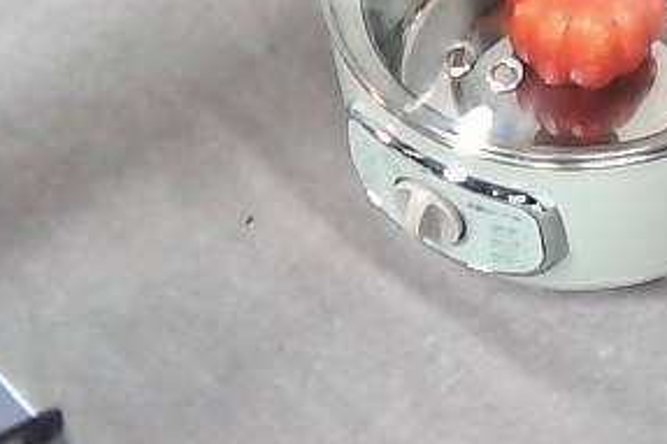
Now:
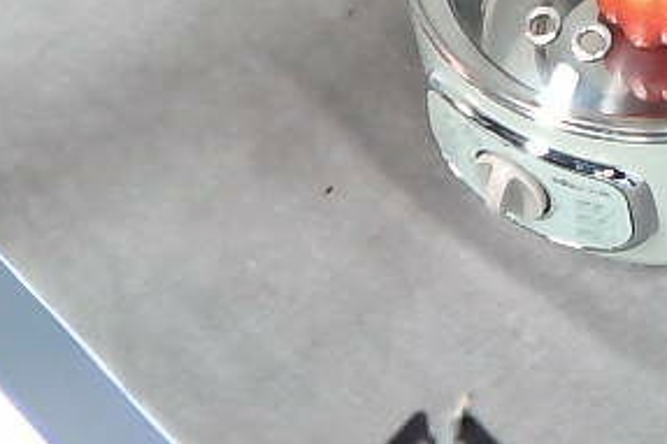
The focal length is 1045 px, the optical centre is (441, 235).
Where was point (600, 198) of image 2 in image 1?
[513, 223]
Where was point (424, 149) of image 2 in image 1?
[343, 180]
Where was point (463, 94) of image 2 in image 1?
[383, 123]
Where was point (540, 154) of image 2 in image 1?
[456, 180]
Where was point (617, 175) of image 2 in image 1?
[529, 200]
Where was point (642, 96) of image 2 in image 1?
[553, 131]
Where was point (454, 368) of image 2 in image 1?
[372, 391]
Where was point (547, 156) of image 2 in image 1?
[463, 182]
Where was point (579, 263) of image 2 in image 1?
[493, 289]
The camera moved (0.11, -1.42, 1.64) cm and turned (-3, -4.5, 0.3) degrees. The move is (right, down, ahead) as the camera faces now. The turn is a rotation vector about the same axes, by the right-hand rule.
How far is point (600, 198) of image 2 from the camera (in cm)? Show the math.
In image 1: (513, 223)
Lens distortion: small
With the camera's turn undone = (513, 223) rotated by (3, 4.5, -0.3) degrees = (596, 167)
Parallax in y = 167 - 198 = -31 px
Pixels from centre = 167 - 235 = -68 px
Depth = (focal length * move down - pixels from centre * move ahead) / parallax = (1045 * (-1.42) - (-68) * 1.64) / (-31) = (-1483.9 - (-111.52)) / (-31) = -1372.38 / (-31) = 44.3 cm
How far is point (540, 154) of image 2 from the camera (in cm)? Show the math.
In image 1: (456, 180)
Lens distortion: small
With the camera's turn undone = (456, 180) rotated by (3, 4.5, -0.3) degrees = (538, 124)
Parallax in y = 124 - 154 = -30 px
Pixels from centre = 124 - 235 = -111 px
Depth = (focal length * move down - pixels from centre * move ahead) / parallax = (1045 * (-1.42) - (-111) * 1.64) / (-30) = (-1483.9 - (-182.04)) / (-30) = -1301.86 / (-30) = 43.4 cm
